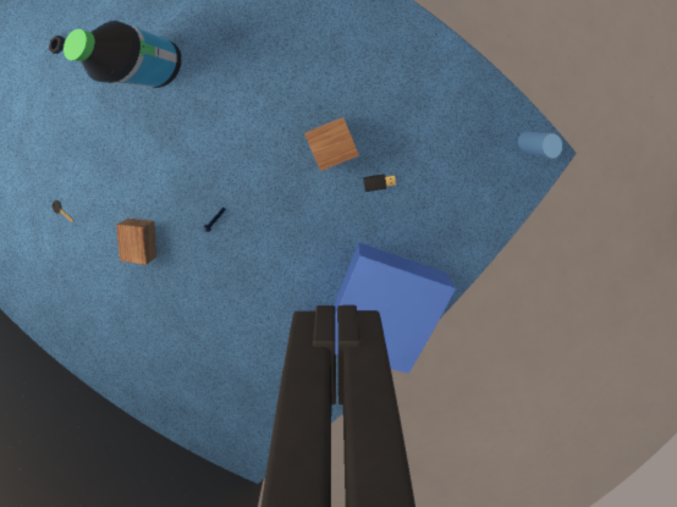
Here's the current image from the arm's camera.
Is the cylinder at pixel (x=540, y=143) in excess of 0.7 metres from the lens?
No.
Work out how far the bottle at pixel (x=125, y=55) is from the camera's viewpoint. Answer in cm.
26.1 centimetres.
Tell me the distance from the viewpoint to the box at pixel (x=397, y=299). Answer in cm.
42.8 centimetres.
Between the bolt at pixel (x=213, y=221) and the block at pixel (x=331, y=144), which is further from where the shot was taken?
The bolt.
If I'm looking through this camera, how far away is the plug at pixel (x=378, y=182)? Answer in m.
0.419 metres.
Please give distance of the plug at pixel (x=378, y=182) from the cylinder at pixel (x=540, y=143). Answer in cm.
20.4 centimetres.
